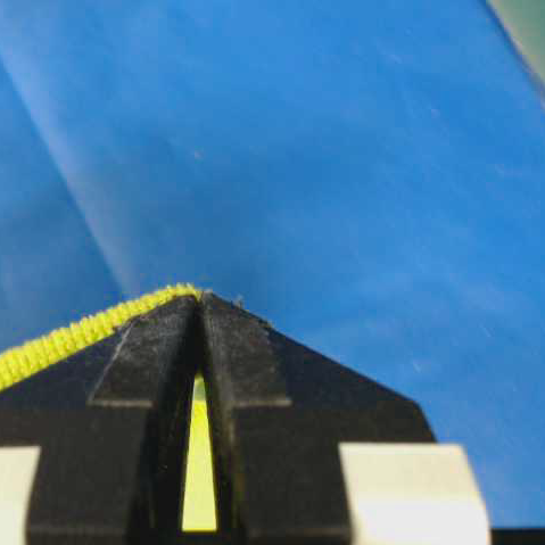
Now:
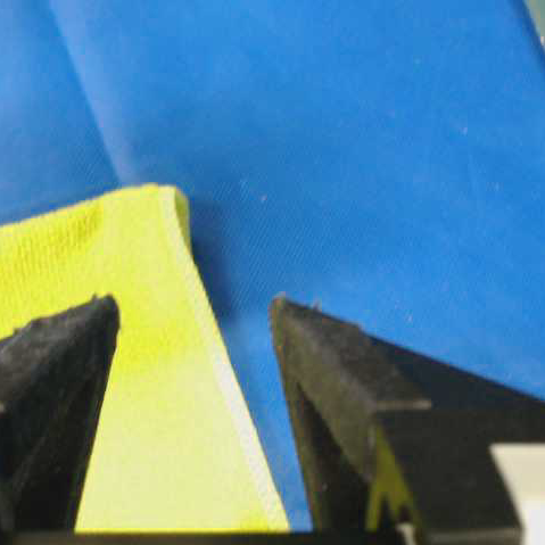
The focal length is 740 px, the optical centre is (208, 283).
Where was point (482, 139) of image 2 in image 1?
[401, 62]
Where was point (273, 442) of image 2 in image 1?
hidden
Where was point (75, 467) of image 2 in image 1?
on the gripper
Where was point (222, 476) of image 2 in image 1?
hidden
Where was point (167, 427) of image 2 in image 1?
hidden
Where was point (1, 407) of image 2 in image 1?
on the gripper
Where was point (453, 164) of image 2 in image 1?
[373, 92]
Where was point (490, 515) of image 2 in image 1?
on the gripper
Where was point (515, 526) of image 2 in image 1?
on the gripper
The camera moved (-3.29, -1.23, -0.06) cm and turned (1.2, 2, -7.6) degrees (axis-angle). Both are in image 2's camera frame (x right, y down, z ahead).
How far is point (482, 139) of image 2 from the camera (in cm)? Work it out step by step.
Match in image 1: (401, 62)
Lens distortion: small
Without the rotation = (401, 62) rotated by (-1.2, -2, 7.6) degrees = (399, 106)
Shift in x = 399 - 482 = -83 px
Pixels from centre = 399 - 208 = 191 px
Depth = (focal length * move right - pixels from centre * move ahead) / shift = (740 * (-3.29) - 191 * (-0.06)) / (-83) = (-2434.6 - (-11.46)) / (-83) = -2423.14 / (-83) = 29.2 cm
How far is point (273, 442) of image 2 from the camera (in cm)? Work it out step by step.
Match in image 1: hidden, so can't triangulate
Estimated depth ~ 25.0 cm
